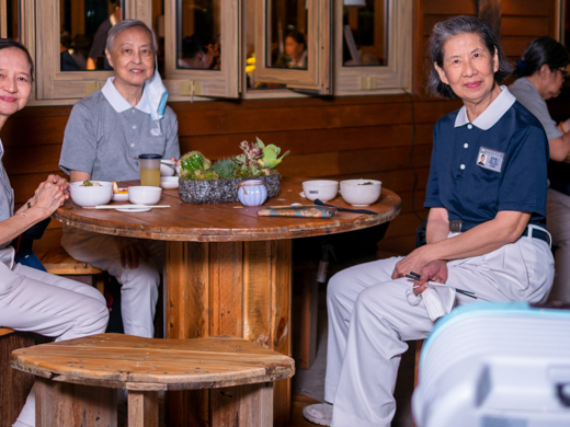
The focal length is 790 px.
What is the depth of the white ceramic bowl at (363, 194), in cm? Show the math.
Edge pixels: (339, 192), (380, 192)
Actual span across the line of sight ≈ 12.5 cm
Span in pixels = 380 − 339 = 41 px
Distance = focal length × actual span / span in pixels = 790 × 12.5 / 41 = 240.9 cm
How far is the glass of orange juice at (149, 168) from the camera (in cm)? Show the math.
Edge pixels: (149, 153), (149, 185)
Actual span across the line of sight ≈ 10.7 cm
Span in pixels = 185 − 153 = 32 px
Distance = focal length × actual span / span in pixels = 790 × 10.7 / 32 = 264.2 cm
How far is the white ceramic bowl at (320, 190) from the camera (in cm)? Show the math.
Edge pixels: (302, 189), (337, 190)
Actual span across the line of sight ≈ 11.0 cm
Span in pixels = √((337 − 302)² + (190 − 189)²) = 35 px
Distance = focal length × actual span / span in pixels = 790 × 11.0 / 35 = 248.3 cm
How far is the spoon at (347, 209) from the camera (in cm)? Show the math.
Edge pixels: (313, 201), (375, 214)
Actual span across the line of sight ≈ 18.9 cm
Span in pixels = √((375 − 313)² + (214 − 201)²) = 63 px
Distance = focal length × actual span / span in pixels = 790 × 18.9 / 63 = 237.0 cm
